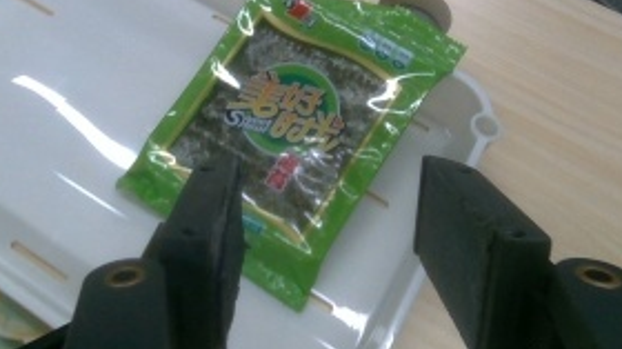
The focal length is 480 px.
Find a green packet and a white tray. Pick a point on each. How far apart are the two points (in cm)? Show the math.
Green packet: pixel (323, 65), depth ≈ 25.4 cm
White tray: pixel (9, 56), depth ≈ 28.5 cm
Gap in the image plane ≈ 18.4 cm
Depth gap = 28.5 - 25.4 = 3.1 cm
Straight-line distance = √(gap in the image plane² + depth gap²) = √(18.4² + 3.1²) = 18.7 cm
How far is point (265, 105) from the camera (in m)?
0.251
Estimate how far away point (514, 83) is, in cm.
31.2
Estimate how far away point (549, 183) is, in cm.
28.3
